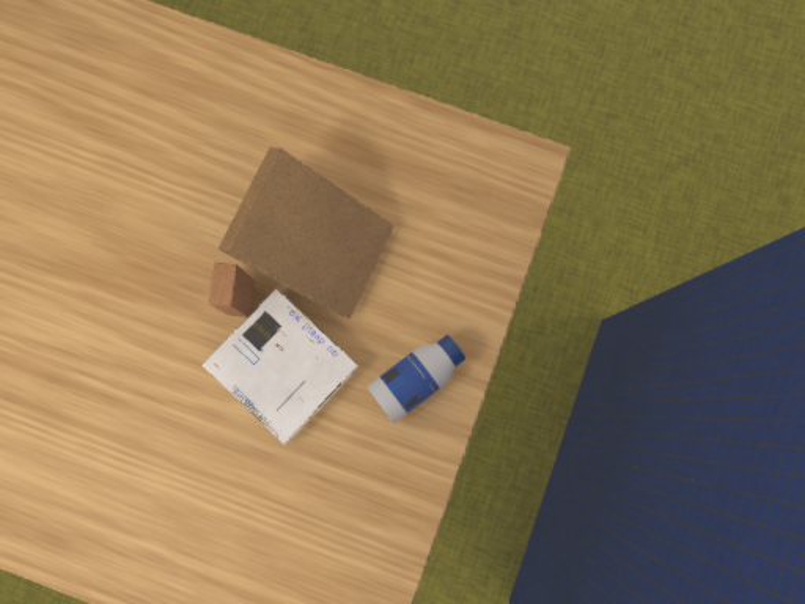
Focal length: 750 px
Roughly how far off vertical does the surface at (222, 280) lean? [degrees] 90 degrees
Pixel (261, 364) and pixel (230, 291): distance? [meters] 0.081 m
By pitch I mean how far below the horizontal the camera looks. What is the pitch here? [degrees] 82 degrees
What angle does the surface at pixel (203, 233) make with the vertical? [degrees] 90 degrees
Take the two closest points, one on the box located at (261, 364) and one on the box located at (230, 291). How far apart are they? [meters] 0.006 m
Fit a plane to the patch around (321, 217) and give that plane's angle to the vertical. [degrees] 48 degrees
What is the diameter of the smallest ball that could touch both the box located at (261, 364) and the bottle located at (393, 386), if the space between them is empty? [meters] 0.019 m
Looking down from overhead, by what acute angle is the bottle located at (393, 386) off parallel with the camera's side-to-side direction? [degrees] 37 degrees
